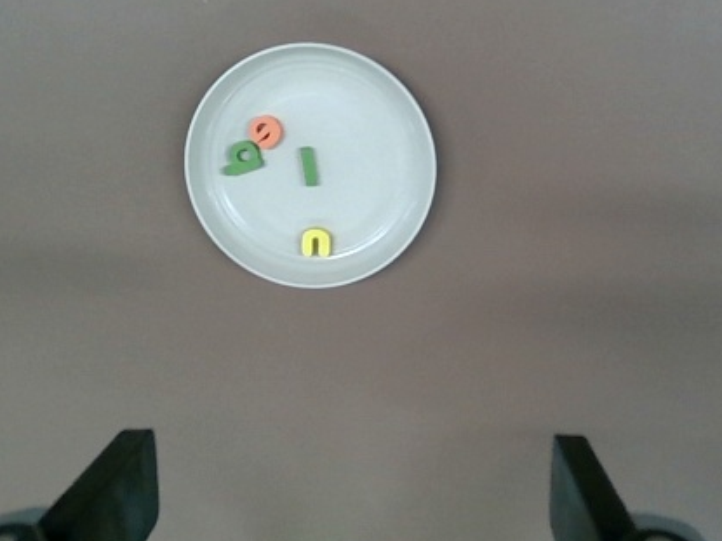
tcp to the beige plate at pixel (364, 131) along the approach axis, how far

39.4 centimetres

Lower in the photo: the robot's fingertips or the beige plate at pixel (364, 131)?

the robot's fingertips

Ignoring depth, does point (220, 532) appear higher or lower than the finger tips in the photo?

lower

